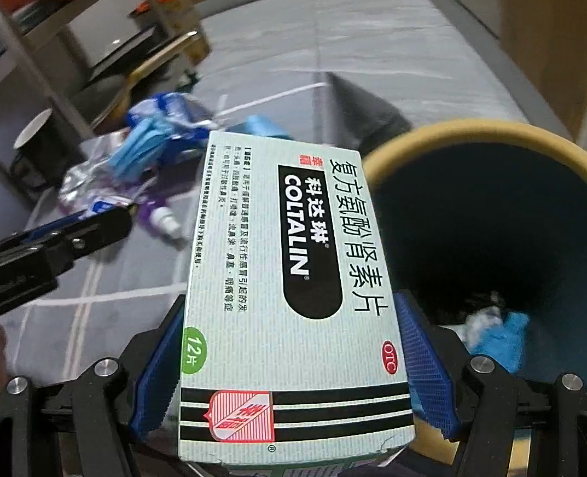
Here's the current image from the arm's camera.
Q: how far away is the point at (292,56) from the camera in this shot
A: about 91.7 centimetres
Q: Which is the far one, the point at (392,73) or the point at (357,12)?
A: the point at (357,12)
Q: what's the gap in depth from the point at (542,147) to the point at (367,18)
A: about 73.7 centimetres
